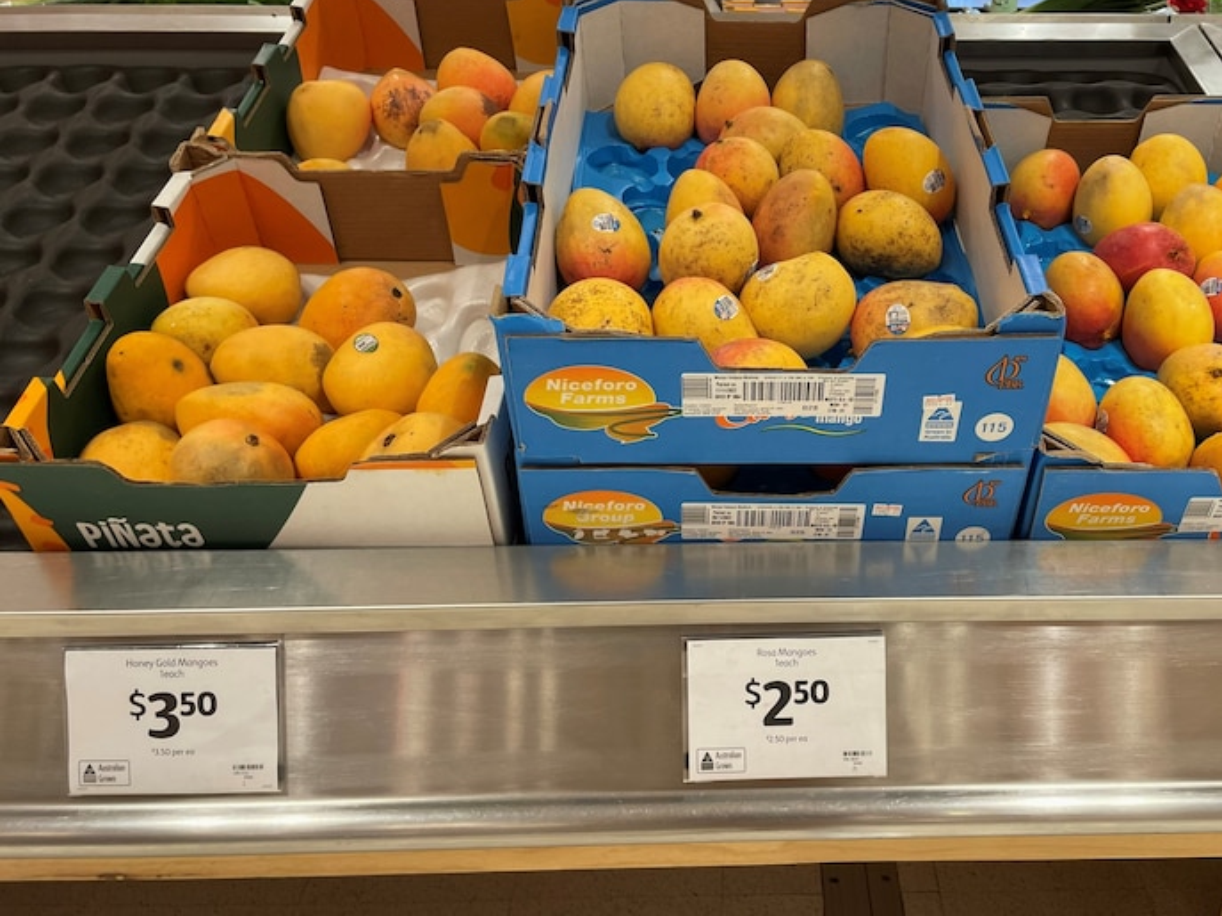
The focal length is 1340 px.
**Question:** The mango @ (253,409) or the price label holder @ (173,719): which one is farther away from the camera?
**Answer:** the mango

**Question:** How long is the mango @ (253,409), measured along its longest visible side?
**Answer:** around 11.6 centimeters

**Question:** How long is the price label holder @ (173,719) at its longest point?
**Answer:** around 13.7 centimeters

